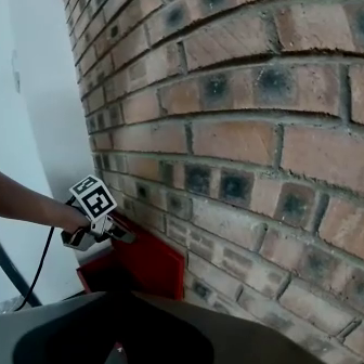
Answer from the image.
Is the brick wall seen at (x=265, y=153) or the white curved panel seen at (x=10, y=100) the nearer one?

The brick wall.

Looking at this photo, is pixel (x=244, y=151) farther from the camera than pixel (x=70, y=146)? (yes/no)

No.

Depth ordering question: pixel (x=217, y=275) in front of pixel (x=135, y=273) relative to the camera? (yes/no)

Yes.

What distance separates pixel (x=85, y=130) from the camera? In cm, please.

Approx. 50.0 cm.

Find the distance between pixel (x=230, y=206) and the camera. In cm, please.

Approx. 24.5 cm.

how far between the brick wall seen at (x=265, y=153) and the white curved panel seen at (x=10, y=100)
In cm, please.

Approx. 79.4 cm.

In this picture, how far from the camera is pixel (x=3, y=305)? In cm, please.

Approx. 52.9 cm.

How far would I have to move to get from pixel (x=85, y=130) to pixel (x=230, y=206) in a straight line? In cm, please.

Approx. 51.8 cm.

